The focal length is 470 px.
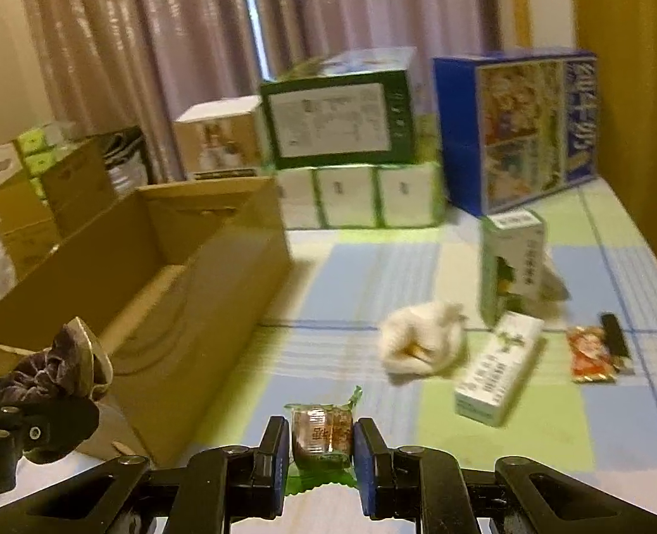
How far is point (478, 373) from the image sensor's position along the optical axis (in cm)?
38.2

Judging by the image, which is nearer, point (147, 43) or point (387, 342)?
point (387, 342)

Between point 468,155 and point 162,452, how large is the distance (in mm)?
533

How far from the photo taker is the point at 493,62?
1.839 feet

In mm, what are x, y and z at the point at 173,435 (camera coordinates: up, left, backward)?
(-140, 132, -368)

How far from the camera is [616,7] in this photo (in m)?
0.616

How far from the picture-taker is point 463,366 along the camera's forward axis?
1.407ft

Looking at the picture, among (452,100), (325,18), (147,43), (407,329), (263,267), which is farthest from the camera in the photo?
(147,43)

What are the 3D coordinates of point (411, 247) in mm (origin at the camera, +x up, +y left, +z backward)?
(27, -110, -624)

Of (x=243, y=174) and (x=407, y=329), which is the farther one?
(x=243, y=174)

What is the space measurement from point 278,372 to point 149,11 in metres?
1.635

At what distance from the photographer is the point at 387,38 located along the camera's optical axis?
1443 mm

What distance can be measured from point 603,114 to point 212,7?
135.3 centimetres

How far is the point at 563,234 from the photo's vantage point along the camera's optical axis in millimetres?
602

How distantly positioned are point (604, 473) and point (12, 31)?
7.868ft

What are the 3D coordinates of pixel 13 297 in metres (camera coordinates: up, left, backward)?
(-0.024, 0.332, -0.423)

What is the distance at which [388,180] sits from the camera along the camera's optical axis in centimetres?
63.9

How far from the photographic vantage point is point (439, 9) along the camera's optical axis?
141.1 cm

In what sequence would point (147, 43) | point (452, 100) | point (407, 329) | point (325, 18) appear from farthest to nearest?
1. point (147, 43)
2. point (325, 18)
3. point (452, 100)
4. point (407, 329)

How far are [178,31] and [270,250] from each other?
1.415 m

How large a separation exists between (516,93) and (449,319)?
36.7 centimetres

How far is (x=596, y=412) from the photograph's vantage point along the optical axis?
0.350 metres

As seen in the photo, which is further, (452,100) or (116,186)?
(116,186)
